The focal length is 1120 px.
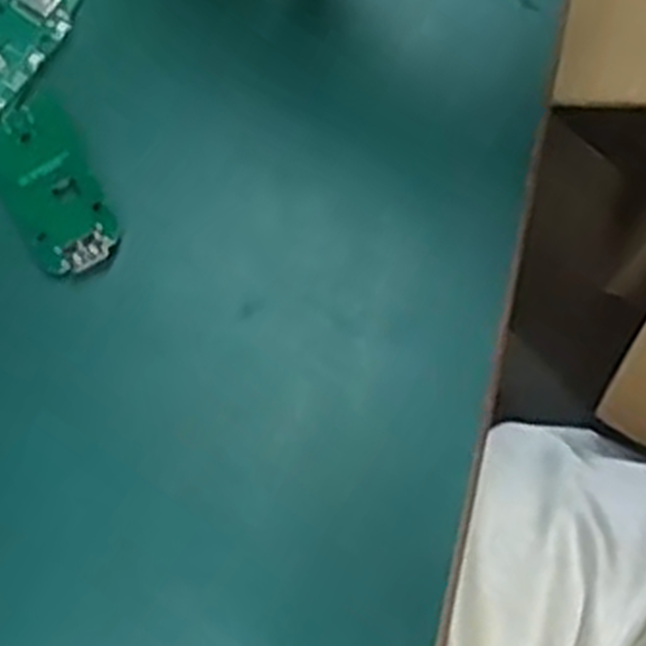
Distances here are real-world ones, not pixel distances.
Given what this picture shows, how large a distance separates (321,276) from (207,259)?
3.7 cm

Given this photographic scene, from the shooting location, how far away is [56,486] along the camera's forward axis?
33.5 cm

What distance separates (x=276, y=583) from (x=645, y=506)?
22.1cm

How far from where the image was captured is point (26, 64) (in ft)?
1.229

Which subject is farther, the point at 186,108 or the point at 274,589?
the point at 186,108

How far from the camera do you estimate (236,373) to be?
355mm

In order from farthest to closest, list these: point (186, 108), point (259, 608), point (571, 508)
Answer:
point (571, 508)
point (186, 108)
point (259, 608)

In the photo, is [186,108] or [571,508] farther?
[571,508]

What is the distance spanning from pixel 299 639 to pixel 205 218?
5.36 inches

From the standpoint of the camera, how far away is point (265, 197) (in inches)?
14.72

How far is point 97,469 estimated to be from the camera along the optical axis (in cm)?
33.9

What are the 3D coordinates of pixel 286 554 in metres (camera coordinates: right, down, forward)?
(-0.011, 0.070, 0.338)

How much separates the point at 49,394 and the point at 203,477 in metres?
0.055

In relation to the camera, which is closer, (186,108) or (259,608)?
(259,608)

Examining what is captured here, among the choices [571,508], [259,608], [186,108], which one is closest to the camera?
[259,608]

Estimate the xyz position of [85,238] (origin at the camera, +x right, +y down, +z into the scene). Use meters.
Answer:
(-0.076, -0.027, 0.354)

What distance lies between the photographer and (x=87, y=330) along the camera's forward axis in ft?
1.158

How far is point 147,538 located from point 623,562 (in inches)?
8.97

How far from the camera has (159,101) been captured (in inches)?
14.85

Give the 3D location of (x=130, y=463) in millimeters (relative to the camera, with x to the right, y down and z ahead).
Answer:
(-60, 44, 342)

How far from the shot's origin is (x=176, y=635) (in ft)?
1.059

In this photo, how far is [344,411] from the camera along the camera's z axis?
0.353m

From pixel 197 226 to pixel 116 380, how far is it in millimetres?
57
